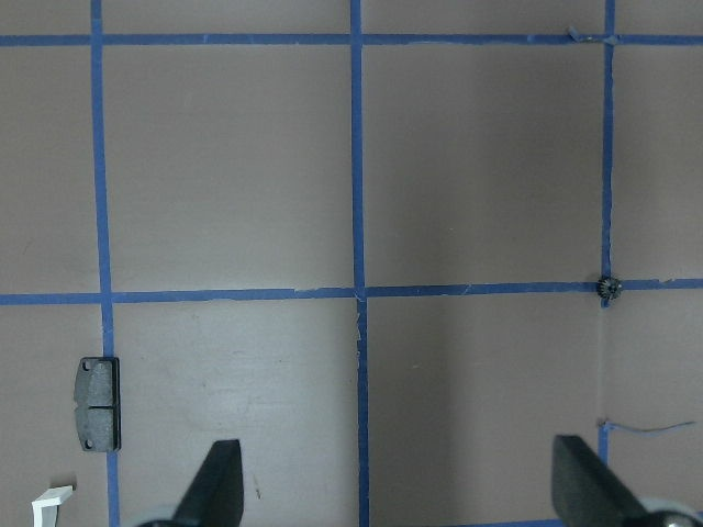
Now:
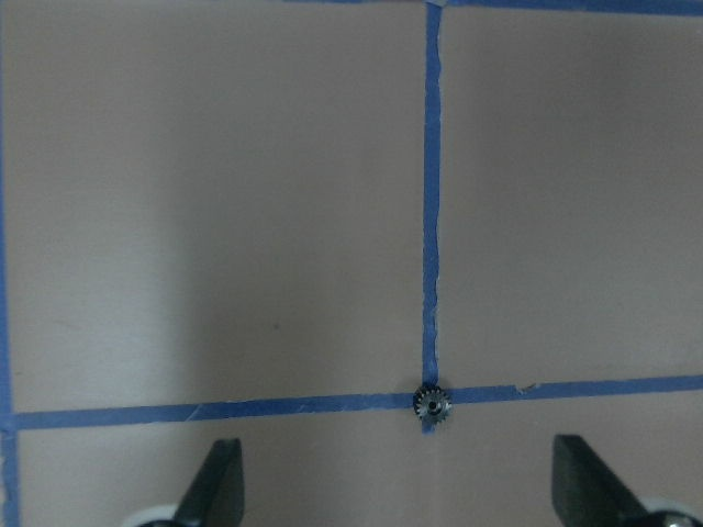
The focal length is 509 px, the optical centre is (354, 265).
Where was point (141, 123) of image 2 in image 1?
[439, 118]
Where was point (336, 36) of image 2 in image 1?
[551, 65]
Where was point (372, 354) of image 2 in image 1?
[571, 257]
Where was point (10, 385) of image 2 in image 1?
[362, 272]
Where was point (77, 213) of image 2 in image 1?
[402, 171]
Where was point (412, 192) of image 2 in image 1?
[595, 157]
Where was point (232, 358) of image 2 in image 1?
[487, 258]
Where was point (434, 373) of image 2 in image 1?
[608, 270]
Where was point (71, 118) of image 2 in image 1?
[401, 115]
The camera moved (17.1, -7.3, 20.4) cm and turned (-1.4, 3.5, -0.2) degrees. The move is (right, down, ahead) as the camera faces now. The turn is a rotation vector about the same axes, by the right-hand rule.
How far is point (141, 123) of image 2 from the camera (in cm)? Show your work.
In image 1: (439, 118)
Lens distortion: small
Without the rotation = (439, 118) rotated by (1.4, -3.5, 0.2) degrees = (408, 106)
Disparity in x = 408 − 141 = 267 px
Pixels from centre = 408 − 354 = 54 px
Depth = (focal length × move right − pixels from centre × move ahead) ÷ disparity = (509 × 17.1 − 54 × 20.4) ÷ 267 = (8703.9 − 1101.6) ÷ 267 = 7602.3 ÷ 267 = 28.5 cm
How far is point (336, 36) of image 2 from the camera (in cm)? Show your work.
In image 1: (551, 65)
Lens distortion: small
Without the rotation = (551, 65) rotated by (1.4, -3.5, 0.2) degrees = (518, 56)
Disparity in x = 518 − 336 = 182 px
Pixels from centre = 518 − 354 = 164 px
Depth = (focal length × move right − pixels from centre × move ahead) ÷ disparity = (509 × 17.1 − 164 × 20.4) ÷ 182 = (8703.9 − 3345.6) ÷ 182 = 5358.3 ÷ 182 = 29.4 cm
